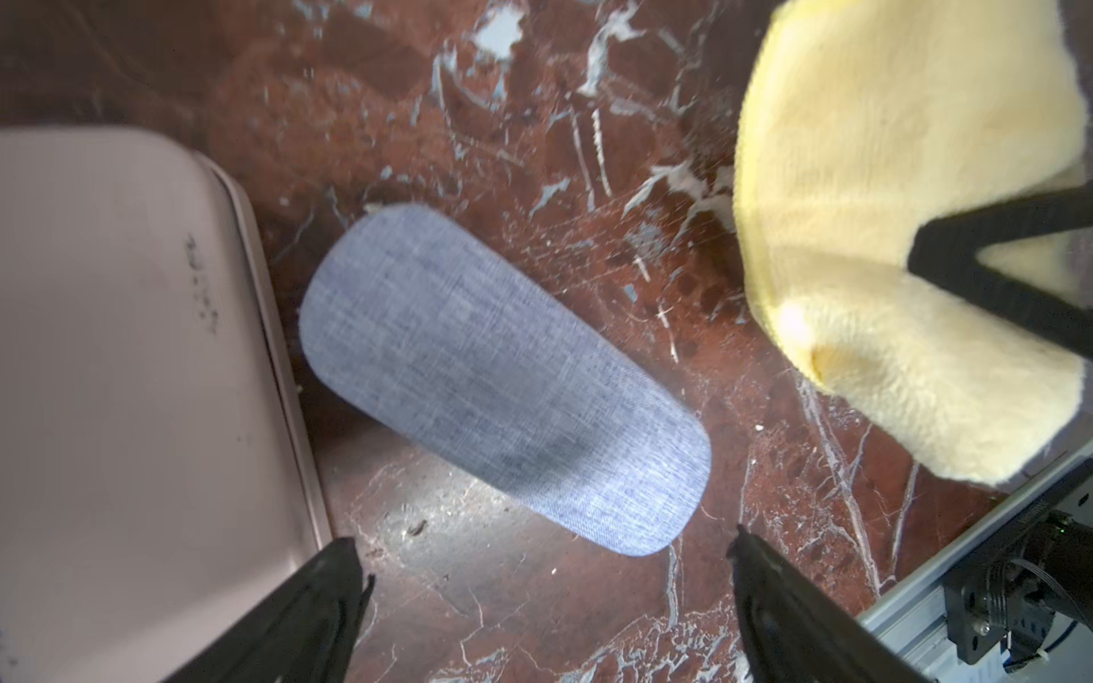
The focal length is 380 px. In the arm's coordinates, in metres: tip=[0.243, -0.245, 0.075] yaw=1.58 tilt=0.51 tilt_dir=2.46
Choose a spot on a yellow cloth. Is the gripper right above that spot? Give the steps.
Yellow cloth: pixel (912, 115)
Going straight down, the gripper lands at: (511, 495)
Offset right in the picture ≈ 0.115 m
Offset up in the picture ≈ 0.111 m
Picture right, in the arm's axes = (cos(yaw), sin(yaw)) = (cos(1.58), sin(1.58)) = (-0.009, 1.000)
Picture up, in the arm's axes = (-sin(yaw), cos(yaw)) = (-1.000, -0.009)
Move = offset right · picture right + offset up · picture up = 0.115 · (-0.009, 1.000) + 0.111 · (-1.000, -0.009) = (-0.112, 0.114) m
Goal = tip + move = (0.243, -0.245) + (-0.112, 0.114) = (0.131, -0.131) m
Length of the move = √((-0.112)² + 0.114²) = 0.160 m
Lined up (within 0.02 m)? 0.160 ≥ 0.02, so no
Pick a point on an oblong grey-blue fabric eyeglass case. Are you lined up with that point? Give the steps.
Oblong grey-blue fabric eyeglass case: pixel (434, 337)
Going straight down, the gripper lands at: (511, 495)
Offset right in the picture ≈ -0.024 m
Offset up in the picture ≈ 0.049 m
Picture right, in the arm's axes = (cos(yaw), sin(yaw)) = (cos(1.58), sin(1.58)) = (-0.009, 1.000)
Picture up, in the arm's axes = (-sin(yaw), cos(yaw)) = (-1.000, -0.009)
Move = offset right · picture right + offset up · picture up = -0.024 · (-0.009, 1.000) + 0.049 · (-1.000, -0.009) = (-0.049, -0.024) m
Goal = tip + move = (0.243, -0.245) + (-0.049, -0.024) = (0.194, -0.269) m
Length of the move = √((-0.049)² + (-0.024)²) = 0.055 m
Lined up (within 0.02 m)? 0.055 ≥ 0.02, so no
